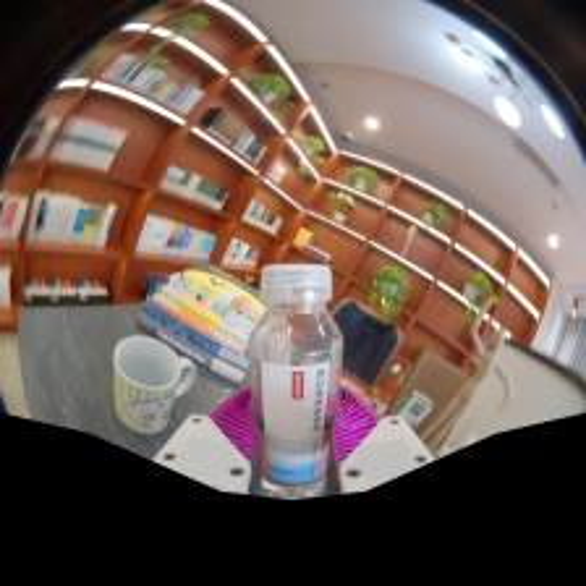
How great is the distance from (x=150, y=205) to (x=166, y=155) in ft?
1.015

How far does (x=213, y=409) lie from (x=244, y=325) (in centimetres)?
17.6

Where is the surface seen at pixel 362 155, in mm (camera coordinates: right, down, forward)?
(771, -1548, 2183)

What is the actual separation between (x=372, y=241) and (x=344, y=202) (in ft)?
1.739

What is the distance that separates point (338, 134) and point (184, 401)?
2871mm

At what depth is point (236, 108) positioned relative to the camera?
50.21 inches

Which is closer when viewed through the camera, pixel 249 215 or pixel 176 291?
pixel 176 291

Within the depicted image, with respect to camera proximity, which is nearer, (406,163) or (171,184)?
(171,184)

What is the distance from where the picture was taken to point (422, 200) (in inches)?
81.02

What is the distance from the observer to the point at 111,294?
1155 mm

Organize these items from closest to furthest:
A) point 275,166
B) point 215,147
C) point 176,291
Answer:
1. point 176,291
2. point 215,147
3. point 275,166

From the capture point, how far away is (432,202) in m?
2.016

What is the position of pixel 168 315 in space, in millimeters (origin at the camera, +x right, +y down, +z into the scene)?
(-232, 43, 375)

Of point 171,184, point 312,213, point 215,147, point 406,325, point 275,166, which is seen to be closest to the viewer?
point 171,184

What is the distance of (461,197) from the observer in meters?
1.791

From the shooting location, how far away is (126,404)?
0.159 metres

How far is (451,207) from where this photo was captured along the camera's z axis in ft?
6.325

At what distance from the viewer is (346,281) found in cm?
229.3

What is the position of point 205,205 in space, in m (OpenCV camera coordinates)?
(-0.618, -0.599, 1.421)

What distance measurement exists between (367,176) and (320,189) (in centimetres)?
57.4

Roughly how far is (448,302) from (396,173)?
147.7 centimetres

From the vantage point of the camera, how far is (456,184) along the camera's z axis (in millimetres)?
1721

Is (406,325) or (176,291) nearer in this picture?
(176,291)
